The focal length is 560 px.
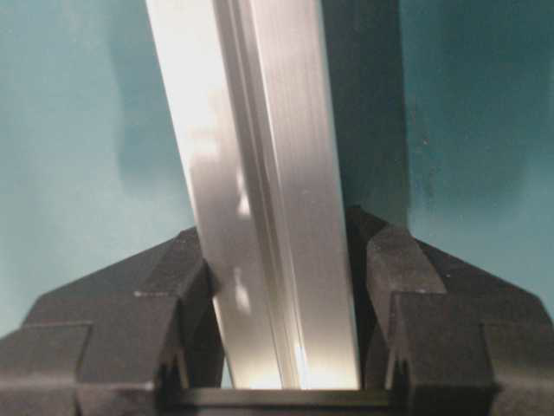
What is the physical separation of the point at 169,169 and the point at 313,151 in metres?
0.07

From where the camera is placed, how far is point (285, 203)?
111 millimetres

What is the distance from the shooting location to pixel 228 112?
0.10m

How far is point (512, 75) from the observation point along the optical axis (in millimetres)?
150

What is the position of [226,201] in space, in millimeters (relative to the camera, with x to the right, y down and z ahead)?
(-9, -3, 111)

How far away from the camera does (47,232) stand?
0.17m

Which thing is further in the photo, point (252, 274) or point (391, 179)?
point (391, 179)

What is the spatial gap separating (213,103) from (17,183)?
0.300 feet

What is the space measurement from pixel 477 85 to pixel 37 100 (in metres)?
0.12

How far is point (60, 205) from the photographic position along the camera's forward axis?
171mm

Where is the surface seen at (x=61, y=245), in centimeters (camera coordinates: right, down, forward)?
(-6.6, 0.9, 17.6)

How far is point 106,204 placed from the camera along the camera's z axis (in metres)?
0.17

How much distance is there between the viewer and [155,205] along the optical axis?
169mm

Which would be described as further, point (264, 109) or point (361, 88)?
point (361, 88)

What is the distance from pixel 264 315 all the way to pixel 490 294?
0.156ft

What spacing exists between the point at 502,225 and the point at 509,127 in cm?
3.0

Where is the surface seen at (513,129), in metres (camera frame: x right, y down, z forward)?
(0.067, -0.024, 0.156)

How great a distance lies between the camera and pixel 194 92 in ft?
0.34

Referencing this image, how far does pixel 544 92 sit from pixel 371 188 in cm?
5.3

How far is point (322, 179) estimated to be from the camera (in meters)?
0.11
